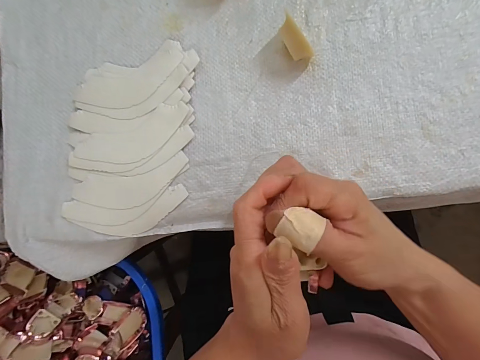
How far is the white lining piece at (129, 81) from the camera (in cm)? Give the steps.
Opposite edges: (74, 99), (182, 59)
True span: about 11.5 cm
Apparent span = sqrt((182 - 74)^2 + (99 - 59)^2) = 115 px
Focal length: about 280 px
Depth = focal length * true span / apparent span = 280 * 11.5 / 115 = 28.0 cm
